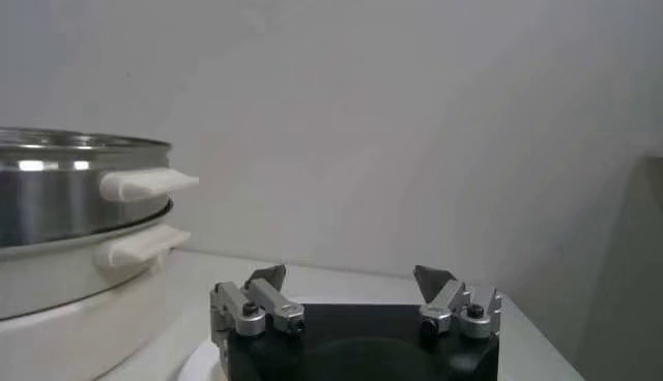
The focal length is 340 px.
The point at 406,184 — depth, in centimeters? Depth: 57.9 cm.
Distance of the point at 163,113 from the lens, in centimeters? About 62.7 cm.
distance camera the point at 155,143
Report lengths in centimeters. 35.9 cm, roughly.
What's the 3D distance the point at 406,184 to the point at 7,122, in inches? Around 30.6 in, point to point.
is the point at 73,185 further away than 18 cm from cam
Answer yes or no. yes
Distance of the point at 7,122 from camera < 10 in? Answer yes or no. no
